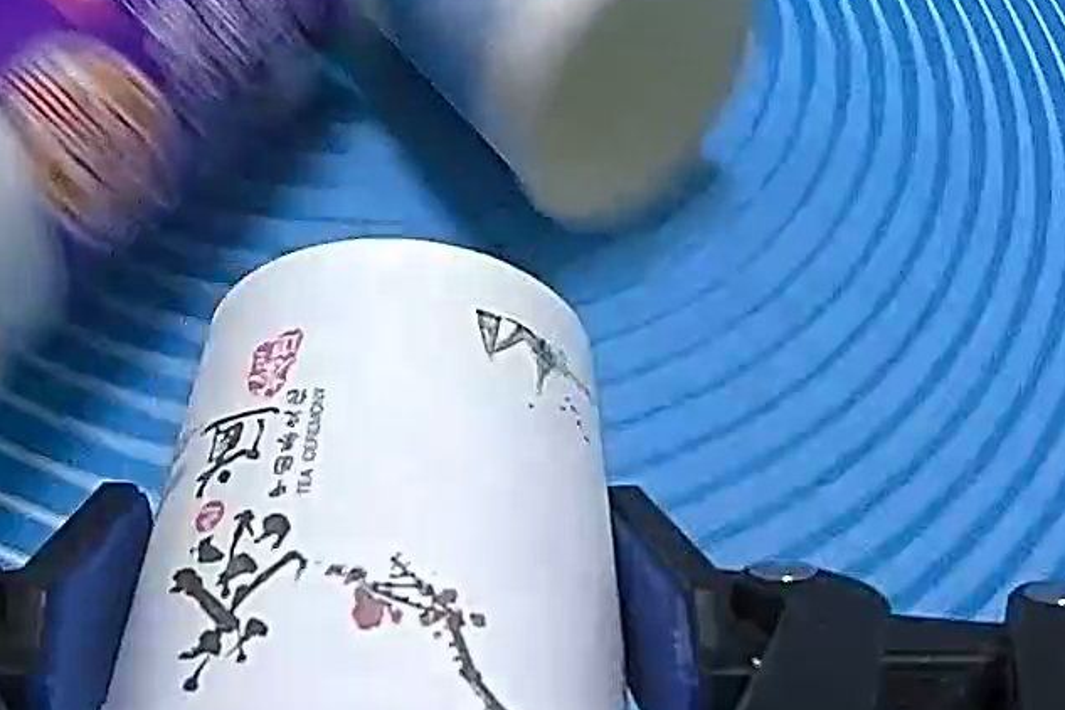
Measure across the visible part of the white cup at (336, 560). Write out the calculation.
Physical span: about 4.6 cm
Endpoints: (146, 562), (612, 558)
Span in the image = sqrt((612 - 146)^2 + (562 - 558)^2) = 466 px
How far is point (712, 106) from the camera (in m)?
0.276
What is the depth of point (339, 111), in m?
0.291
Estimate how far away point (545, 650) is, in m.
0.104
